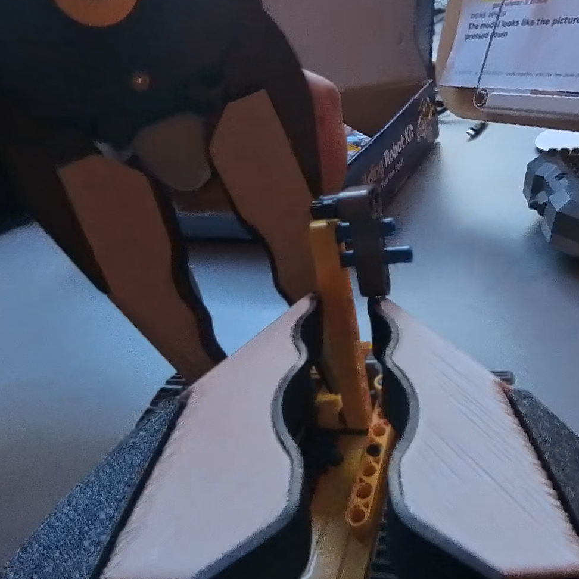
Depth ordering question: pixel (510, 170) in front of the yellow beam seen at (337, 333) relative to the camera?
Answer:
No.
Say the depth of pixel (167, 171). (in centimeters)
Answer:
Around 17.6 cm.
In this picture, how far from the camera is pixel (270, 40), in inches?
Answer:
Around 6.5 in.
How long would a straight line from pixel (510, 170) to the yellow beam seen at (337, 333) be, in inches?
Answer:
Around 13.7 in.
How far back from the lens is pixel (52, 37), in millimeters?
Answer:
Around 163 mm.
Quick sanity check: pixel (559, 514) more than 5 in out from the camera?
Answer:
No.
